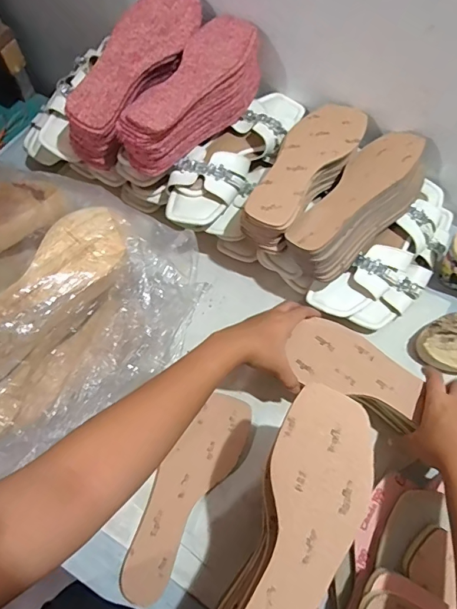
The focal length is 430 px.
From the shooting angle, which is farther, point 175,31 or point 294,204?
point 175,31

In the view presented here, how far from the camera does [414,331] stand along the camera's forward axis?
23.43 inches

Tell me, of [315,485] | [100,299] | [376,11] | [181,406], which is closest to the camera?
[315,485]

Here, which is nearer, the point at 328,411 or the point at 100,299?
the point at 328,411

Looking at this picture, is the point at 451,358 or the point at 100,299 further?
the point at 451,358

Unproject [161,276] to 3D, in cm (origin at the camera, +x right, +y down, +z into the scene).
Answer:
(-7.1, -3.0, 45.5)

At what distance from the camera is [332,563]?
1.085ft

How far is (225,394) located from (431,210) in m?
0.395

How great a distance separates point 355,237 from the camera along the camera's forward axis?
537mm

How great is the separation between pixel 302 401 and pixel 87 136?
439mm

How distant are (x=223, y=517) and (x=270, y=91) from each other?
61.4 centimetres

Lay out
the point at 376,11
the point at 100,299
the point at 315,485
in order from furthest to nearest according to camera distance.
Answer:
the point at 376,11 → the point at 100,299 → the point at 315,485

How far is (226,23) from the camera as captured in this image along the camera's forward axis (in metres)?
0.593

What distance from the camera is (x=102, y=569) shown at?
1.575 ft

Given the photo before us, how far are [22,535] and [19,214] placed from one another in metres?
0.288

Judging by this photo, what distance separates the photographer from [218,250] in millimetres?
646

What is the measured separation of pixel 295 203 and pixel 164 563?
0.445 m

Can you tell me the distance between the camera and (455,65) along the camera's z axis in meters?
0.539

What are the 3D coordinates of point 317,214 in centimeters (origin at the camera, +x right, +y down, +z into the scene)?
(11.3, -11.4, 53.8)

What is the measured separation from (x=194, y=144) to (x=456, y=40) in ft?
1.152

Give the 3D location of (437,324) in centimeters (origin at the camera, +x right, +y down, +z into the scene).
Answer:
(28.2, 2.7, 57.4)

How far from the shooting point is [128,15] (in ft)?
1.882

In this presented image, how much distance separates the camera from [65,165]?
70.3cm
